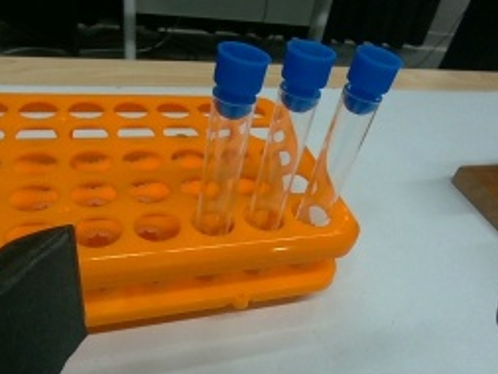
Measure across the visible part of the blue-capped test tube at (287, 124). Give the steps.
Physical span ≈ 7.4 cm
Edge pixels: (254, 224), (315, 41)
Apparent span = √((315 − 254)² + (224 − 41)²) = 193 px
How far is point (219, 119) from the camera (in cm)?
14.1
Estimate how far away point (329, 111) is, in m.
0.376
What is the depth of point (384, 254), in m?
0.252
